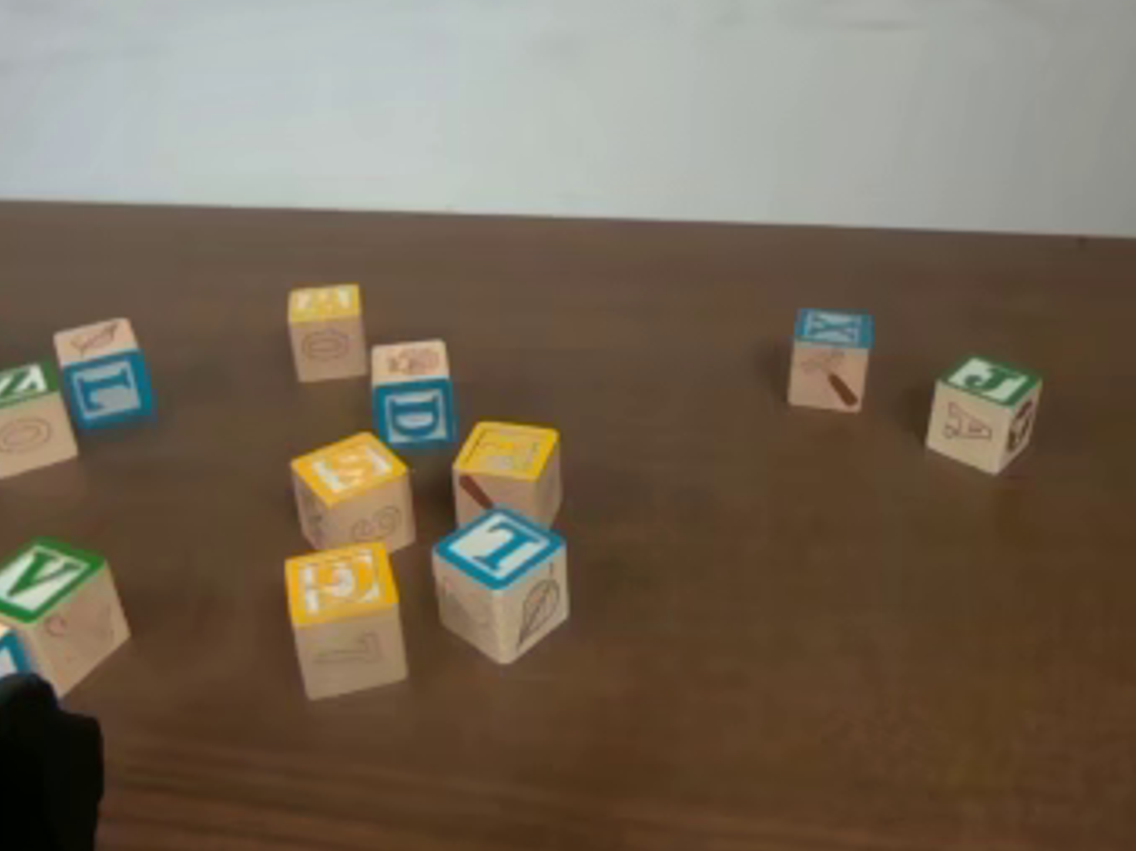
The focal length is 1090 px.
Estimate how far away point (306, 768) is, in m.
0.298
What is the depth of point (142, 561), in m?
0.375
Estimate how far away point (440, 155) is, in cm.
62.5
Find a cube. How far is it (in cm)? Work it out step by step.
Pixel: (343, 587)
Edges: (334, 552), (359, 687)
Apparent size = sqrt((359 - 334)^2 + (687 - 552)^2) = 137 px
Physical size ≈ 4.0 cm
Depth = focal length * physical size / apparent size = 1090 * 4.0 / 137 = 31.8 cm
